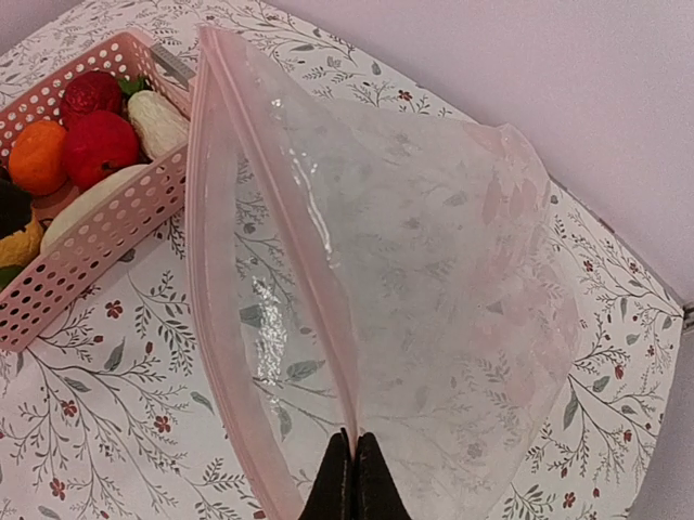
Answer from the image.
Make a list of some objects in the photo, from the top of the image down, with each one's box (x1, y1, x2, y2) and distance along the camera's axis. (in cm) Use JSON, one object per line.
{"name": "pink plastic basket", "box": [0, 30, 191, 351], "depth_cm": 22.2}
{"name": "red strawberry", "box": [60, 70, 123, 129], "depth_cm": 27.1}
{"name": "white vegetable", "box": [128, 91, 189, 160], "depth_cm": 28.6}
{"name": "red strawberry", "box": [62, 110, 139, 191], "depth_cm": 25.5}
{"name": "orange fruit", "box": [9, 120, 67, 196], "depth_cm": 24.7}
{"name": "white vegetable", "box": [40, 165, 147, 251], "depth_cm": 24.7}

